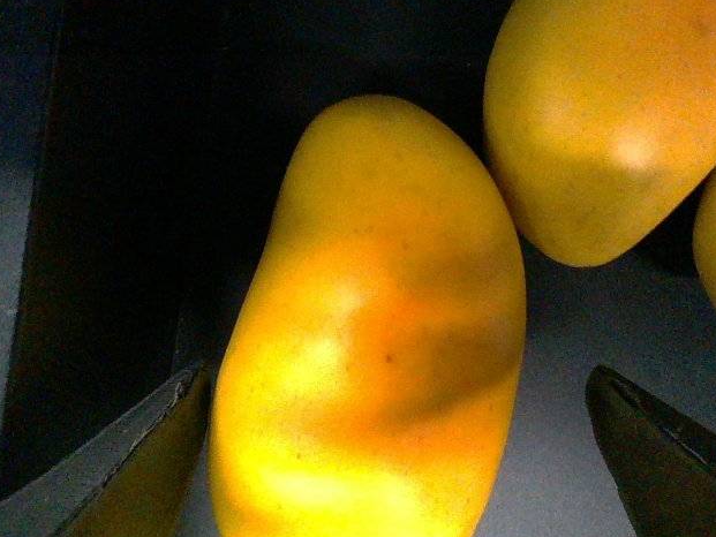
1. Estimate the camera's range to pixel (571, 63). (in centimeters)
9 cm
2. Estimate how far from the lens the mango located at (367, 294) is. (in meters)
0.08 m
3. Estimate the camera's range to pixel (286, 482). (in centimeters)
7 cm
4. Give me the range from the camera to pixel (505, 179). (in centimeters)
10 cm
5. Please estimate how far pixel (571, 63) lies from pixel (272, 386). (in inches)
3 in
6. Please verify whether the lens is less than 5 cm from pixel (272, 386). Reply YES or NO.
NO
